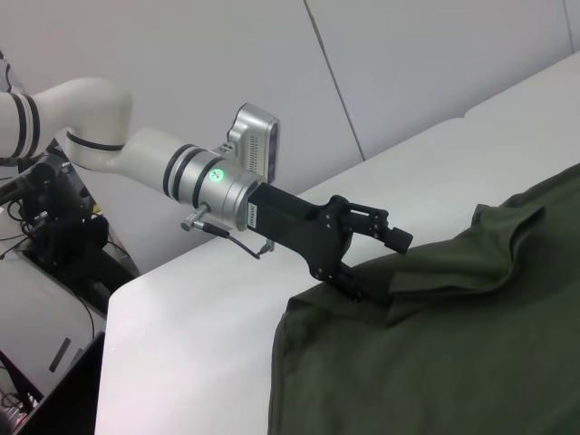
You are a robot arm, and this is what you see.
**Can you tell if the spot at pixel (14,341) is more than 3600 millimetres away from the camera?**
no

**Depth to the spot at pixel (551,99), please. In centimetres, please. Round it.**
approx. 76 centimetres

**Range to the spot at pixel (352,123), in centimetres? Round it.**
approx. 84 centimetres

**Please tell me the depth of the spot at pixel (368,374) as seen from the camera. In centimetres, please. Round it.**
approx. 44 centimetres

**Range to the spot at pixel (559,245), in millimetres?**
approx. 480 millimetres

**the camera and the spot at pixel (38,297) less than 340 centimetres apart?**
yes

